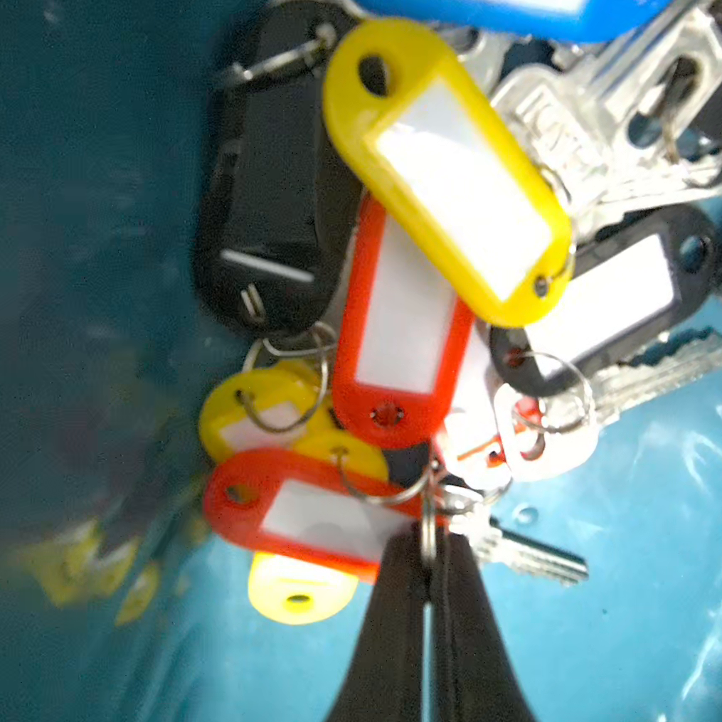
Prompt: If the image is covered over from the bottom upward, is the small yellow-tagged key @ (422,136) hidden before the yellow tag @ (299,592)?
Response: No

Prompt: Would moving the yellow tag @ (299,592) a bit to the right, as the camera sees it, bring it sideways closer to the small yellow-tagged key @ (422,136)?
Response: Yes

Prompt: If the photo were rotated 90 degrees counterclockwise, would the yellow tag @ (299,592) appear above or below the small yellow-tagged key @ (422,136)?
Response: Below

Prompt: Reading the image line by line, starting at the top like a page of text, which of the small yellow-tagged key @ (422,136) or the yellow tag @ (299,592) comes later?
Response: The yellow tag

